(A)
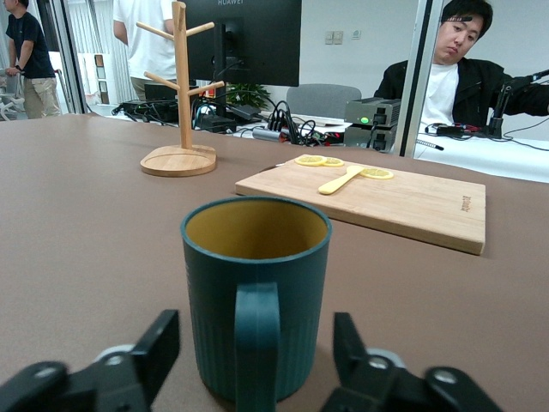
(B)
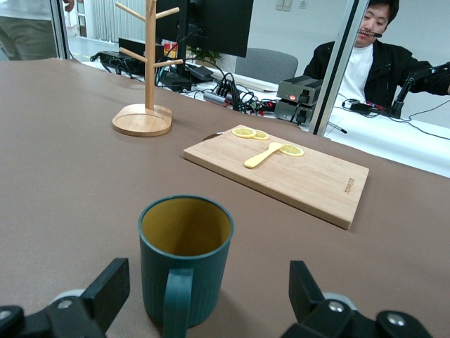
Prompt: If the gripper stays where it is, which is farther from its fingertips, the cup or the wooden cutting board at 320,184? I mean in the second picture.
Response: the wooden cutting board

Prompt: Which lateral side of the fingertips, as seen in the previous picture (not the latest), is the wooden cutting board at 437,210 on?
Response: right

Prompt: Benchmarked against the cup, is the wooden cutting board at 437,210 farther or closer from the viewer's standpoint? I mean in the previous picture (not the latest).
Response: farther

